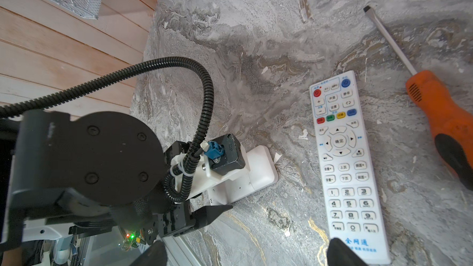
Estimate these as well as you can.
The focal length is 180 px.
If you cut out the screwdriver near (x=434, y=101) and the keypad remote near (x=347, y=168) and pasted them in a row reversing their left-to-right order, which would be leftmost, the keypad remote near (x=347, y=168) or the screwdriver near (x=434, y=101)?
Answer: the screwdriver
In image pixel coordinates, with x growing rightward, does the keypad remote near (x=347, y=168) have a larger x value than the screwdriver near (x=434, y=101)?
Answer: no
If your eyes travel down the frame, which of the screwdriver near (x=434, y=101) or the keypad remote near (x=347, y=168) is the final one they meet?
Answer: the keypad remote
